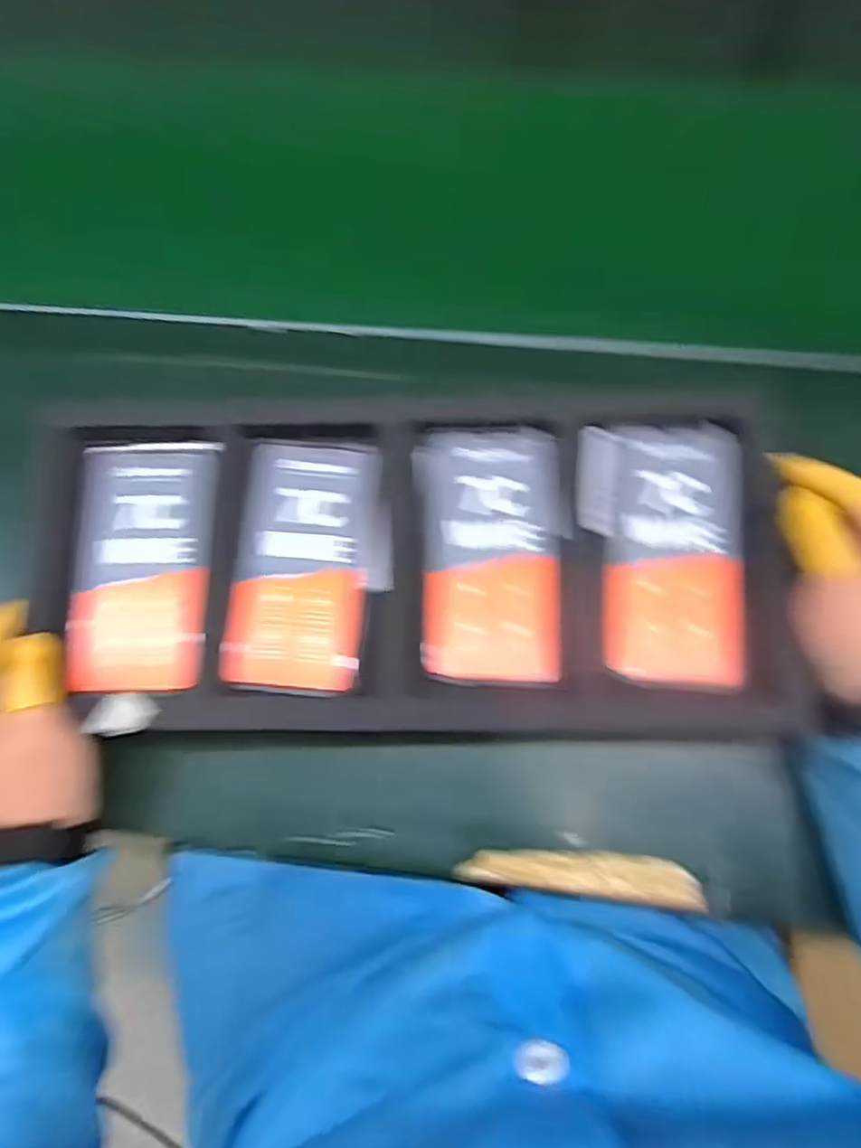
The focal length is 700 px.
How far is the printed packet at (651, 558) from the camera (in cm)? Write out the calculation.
Endpoints: (658, 426), (664, 687)
True span ~ 16.4 cm
Span in pixels = sqrt((664 - 658)**2 + (687 - 426)**2) = 261 px
Distance from the camera = focal length * true span / span in pixels = 700 * 16.4 / 261 = 44.0 cm
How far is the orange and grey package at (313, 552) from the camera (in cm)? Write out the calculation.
Endpoints: (333, 442), (294, 693)
True span ~ 16.3 cm
Span in pixels = sqrt((333 - 294)**2 + (693 - 442)**2) = 254 px
Distance from the camera = focal length * true span / span in pixels = 700 * 16.3 / 254 = 44.9 cm
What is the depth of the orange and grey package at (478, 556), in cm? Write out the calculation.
Endpoints: (486, 429), (494, 685)
True span ~ 16.3 cm
Span in pixels = sqrt((494 - 486)**2 + (685 - 429)**2) = 256 px
Distance from the camera = focal length * true span / span in pixels = 700 * 16.3 / 256 = 44.6 cm
